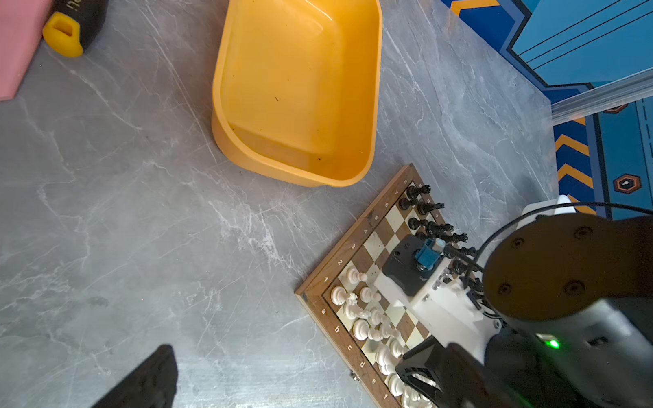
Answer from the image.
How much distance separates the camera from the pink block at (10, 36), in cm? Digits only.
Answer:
17.9
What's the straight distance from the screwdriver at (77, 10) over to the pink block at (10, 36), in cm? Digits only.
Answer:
4.7
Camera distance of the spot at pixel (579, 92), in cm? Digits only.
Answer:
76.8
